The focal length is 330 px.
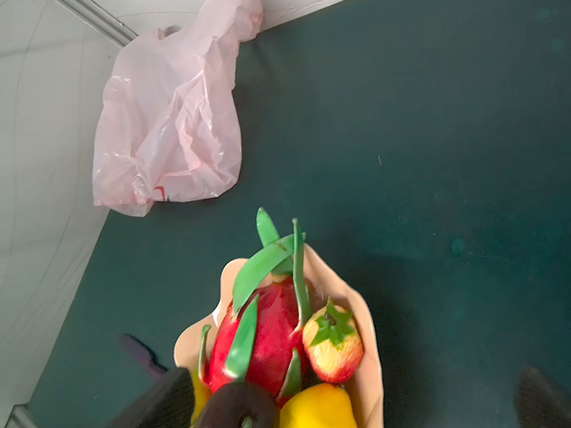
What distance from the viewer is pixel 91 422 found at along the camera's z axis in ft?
1.88

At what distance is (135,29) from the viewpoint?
0.82m

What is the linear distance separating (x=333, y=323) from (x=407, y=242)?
11.7 centimetres

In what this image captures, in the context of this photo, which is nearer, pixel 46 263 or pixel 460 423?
pixel 460 423

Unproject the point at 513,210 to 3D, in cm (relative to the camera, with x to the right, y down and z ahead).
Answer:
(20.9, -0.2, 26.8)

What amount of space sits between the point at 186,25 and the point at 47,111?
12.55 inches

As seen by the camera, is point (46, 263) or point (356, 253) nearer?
point (356, 253)

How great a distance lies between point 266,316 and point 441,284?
0.535 feet

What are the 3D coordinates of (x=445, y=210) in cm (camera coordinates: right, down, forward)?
(16.3, -0.3, 31.1)

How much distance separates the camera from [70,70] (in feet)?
2.56

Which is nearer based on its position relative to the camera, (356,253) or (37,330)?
(356,253)

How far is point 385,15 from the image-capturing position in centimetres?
46.4

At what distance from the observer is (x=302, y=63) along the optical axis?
55.4cm

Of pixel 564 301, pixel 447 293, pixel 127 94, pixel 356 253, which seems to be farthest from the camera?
pixel 127 94

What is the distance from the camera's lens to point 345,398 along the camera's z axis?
0.882 feet

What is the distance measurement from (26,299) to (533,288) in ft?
2.81

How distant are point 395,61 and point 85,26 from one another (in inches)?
27.81

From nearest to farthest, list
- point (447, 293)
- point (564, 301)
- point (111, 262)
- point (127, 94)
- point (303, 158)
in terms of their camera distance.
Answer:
point (564, 301) < point (447, 293) < point (303, 158) < point (127, 94) < point (111, 262)

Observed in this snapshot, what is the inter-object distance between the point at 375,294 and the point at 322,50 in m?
0.39

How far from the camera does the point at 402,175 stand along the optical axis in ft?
1.17

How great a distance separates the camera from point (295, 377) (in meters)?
0.29

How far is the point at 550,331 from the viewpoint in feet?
0.74

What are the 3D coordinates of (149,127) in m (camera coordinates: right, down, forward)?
(-0.220, -0.139, 0.606)
